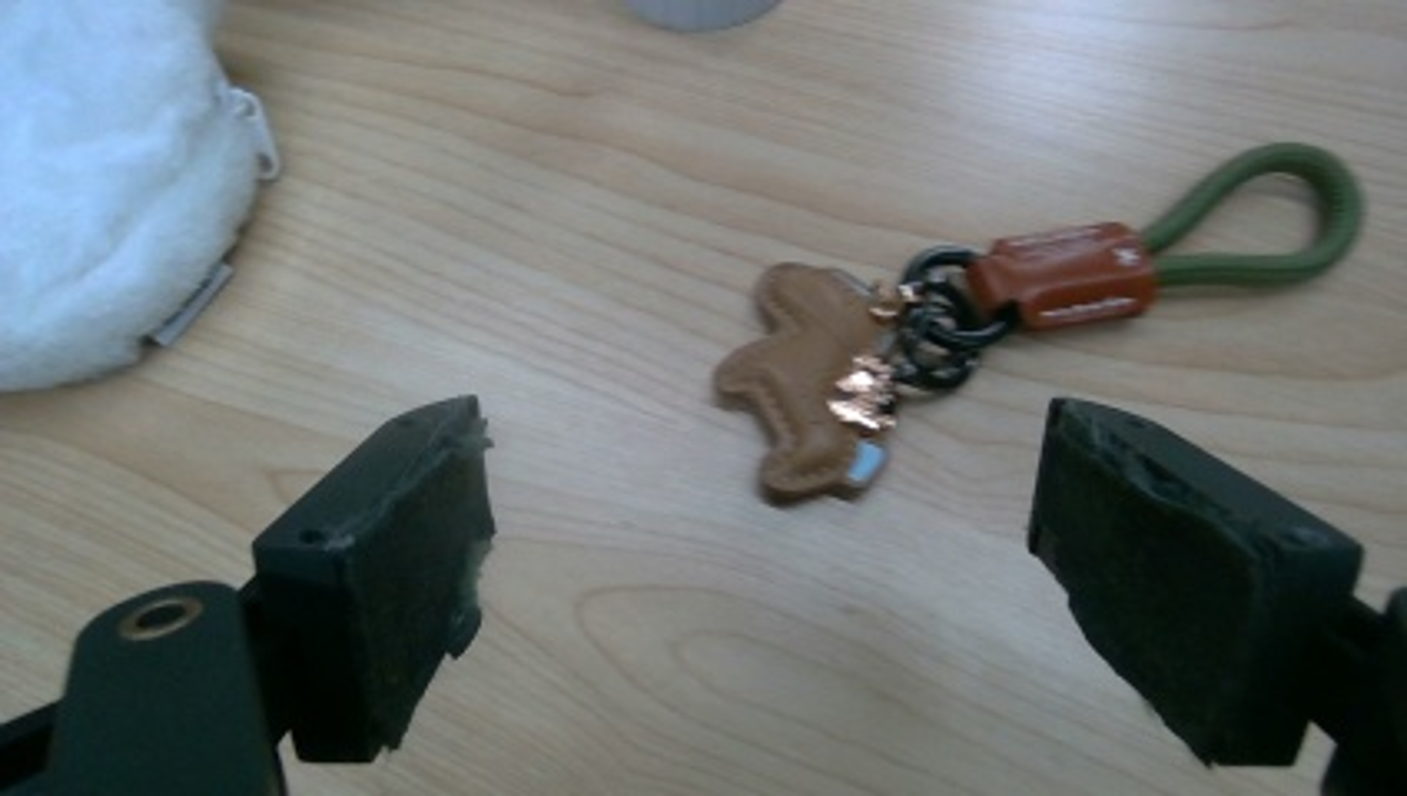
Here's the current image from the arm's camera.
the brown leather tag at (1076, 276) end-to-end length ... 4 centimetres.
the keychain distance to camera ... 16 centimetres.
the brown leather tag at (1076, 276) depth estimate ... 16 centimetres.
